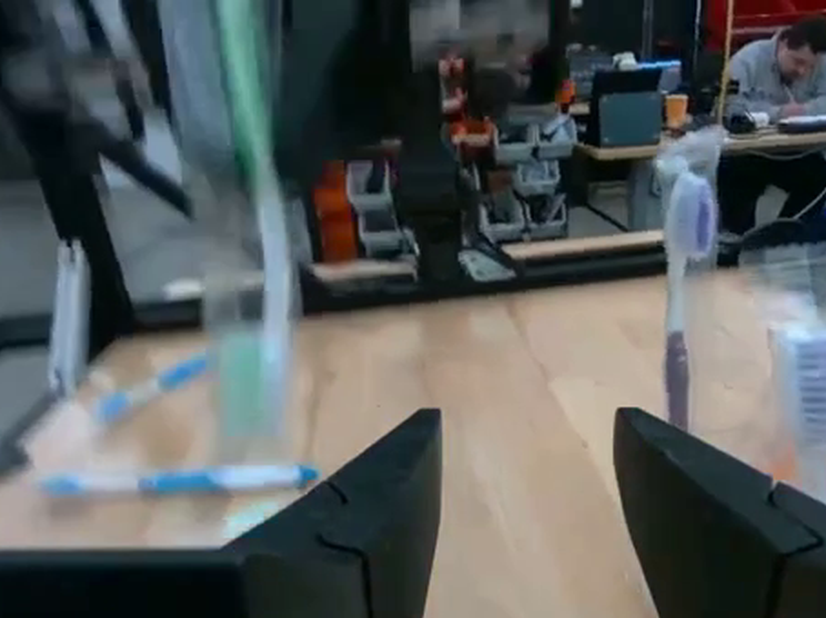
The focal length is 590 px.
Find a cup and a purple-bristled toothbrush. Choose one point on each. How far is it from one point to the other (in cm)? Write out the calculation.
Cup: at (675, 100), depth ≈ 232.2 cm
Purple-bristled toothbrush: at (692, 211), depth ≈ 22.4 cm
Difference in the image plane ≈ 113.3 cm
Depth difference = 232.2 - 22.4 = 209.8 cm
Total distance = sqrt(difference in the image plane^2 + depth difference^2) = sqrt(113.3^2 + 209.8^2) = 238.4 cm
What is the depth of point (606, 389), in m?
0.466
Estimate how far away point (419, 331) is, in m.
0.597
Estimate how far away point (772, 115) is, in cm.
234.1
